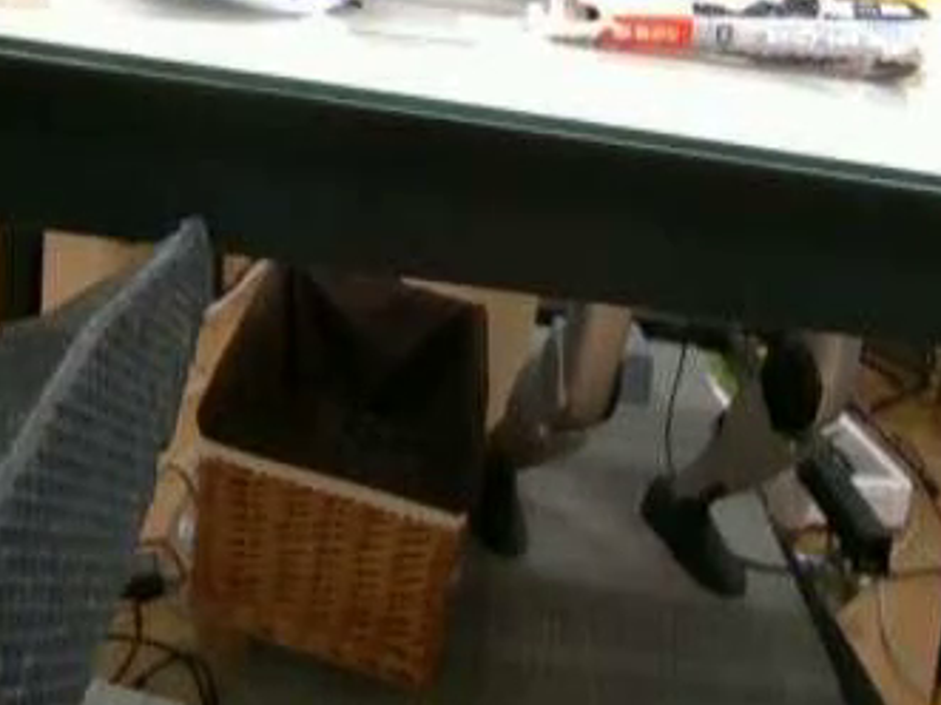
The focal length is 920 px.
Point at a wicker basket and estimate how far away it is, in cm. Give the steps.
Position in the image: (319, 564)
Opposite edges: (198, 529), (445, 605)
Size in the image = sqrt((445 - 198)^2 + (605 - 529)^2) = 258 px
Physical size ≈ 28.8 cm
Depth = focal length * physical size / size in the image = 920 * 28.8 / 258 = 102.7 cm
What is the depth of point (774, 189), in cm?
27.5
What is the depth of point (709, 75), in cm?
35.6
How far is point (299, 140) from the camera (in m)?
0.266
